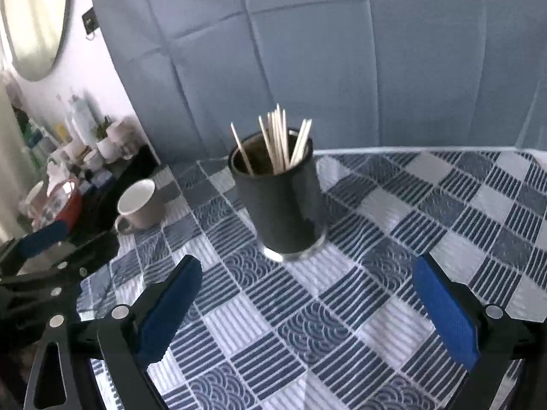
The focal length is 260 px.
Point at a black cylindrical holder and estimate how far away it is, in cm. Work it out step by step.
Location: (284, 205)
Endpoints: (243, 202), (320, 188)
Size in the image = √((320 - 243)² + (202 - 188)²) = 78 px
True size ≈ 10.0 cm
Distance from the camera = focal length × true size / size in the image = 260 × 10.0 / 78 = 33.3 cm
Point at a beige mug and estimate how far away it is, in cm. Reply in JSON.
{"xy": [139, 208], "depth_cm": 43.2}
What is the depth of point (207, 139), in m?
0.589
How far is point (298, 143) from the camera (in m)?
0.325
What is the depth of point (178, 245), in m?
0.437
